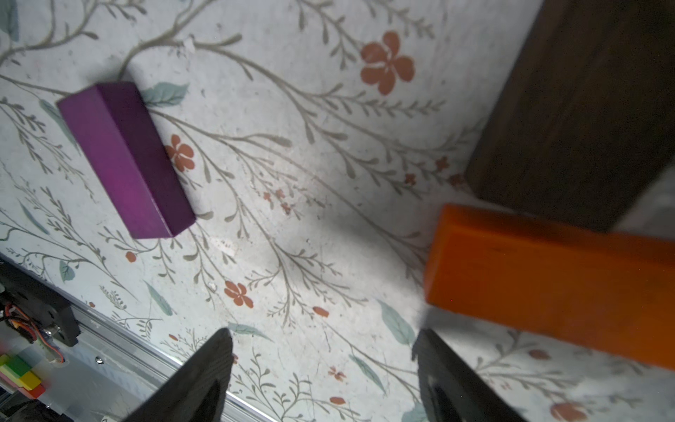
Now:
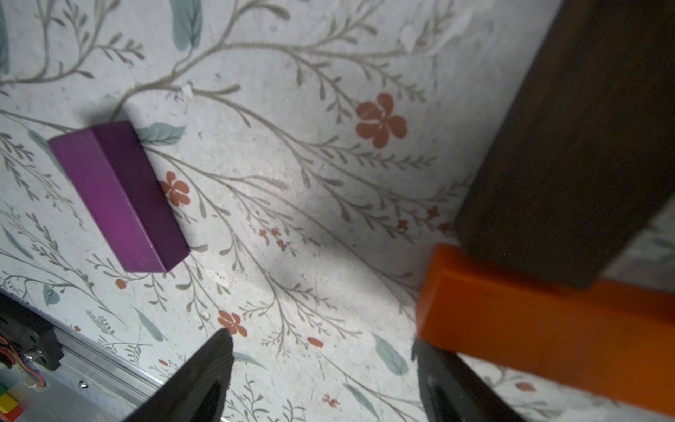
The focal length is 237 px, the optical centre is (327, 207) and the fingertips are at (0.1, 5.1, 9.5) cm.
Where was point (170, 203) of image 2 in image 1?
[176, 169]
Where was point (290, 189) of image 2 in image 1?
[293, 146]
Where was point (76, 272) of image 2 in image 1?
[88, 246]
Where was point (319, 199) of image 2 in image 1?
[323, 155]
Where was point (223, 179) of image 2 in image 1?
[226, 139]
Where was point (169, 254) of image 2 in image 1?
[175, 219]
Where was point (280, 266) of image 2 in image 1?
[284, 231]
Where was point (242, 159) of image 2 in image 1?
[245, 116]
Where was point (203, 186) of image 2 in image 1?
[207, 148]
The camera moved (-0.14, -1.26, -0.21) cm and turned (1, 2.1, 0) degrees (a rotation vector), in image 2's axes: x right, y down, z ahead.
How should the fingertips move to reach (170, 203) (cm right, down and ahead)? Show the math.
In image 1: (176, 169)
Lens distortion: small
With the camera's turn undone = (176, 169) rotated by (-1, -2.1, 0) degrees = (164, 172)
Shift in y = 172 - 203 = -31 px
Pixels from centre = 172 - 207 = -35 px
Depth = (focal length * move down - pixels from centre * move ahead) / shift = (237 * (-1.26) - (-35) * (-0.21)) / (-31) = (-298.62 - 7.35) / (-31) = -305.97 / (-31) = 9.9 cm
Right of the camera = (x - centre x) * depth / focal length = (170 - 327) * 9.9 / 237 = -6.6 cm
Down from the camera = (y - centre y) * depth / focal length = (203 - 207) * 9.9 / 237 = -0.2 cm
From the fingertips = (right, down, depth) - fingertips = (-6.6, -0.2, 9.9) - (0.1, 5.1, 9.5) = (-6.7, -5.3, 0.4) cm
Would the fingertips close on that exact spot? no
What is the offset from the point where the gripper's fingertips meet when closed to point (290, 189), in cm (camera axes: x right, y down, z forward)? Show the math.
In image 1: (293, 146)
Lens distortion: small
With the camera's turn undone = (293, 146) rotated by (-1, -2.1, 0) degrees = (284, 150)
Shift in y = 150 - 189 = -39 px
Pixels from centre = 150 - 207 = -57 px
Depth = (focal length * move down - pixels from centre * move ahead) / shift = (237 * (-1.26) - (-57) * (-0.21)) / (-39) = (-298.62 - 11.97) / (-39) = -310.59 / (-39) = 8.0 cm
Right of the camera = (x - centre x) * depth / focal length = (290 - 327) * 8.0 / 237 = -1.2 cm
Down from the camera = (y - centre y) * depth / focal length = (189 - 207) * 8.0 / 237 = -0.6 cm
From the fingertips = (right, down, depth) - fingertips = (-1.2, -0.6, 8.0) - (0.1, 5.1, 9.5) = (-1.3, -5.7, -1.5) cm
Would the fingertips close on that exact spot? no
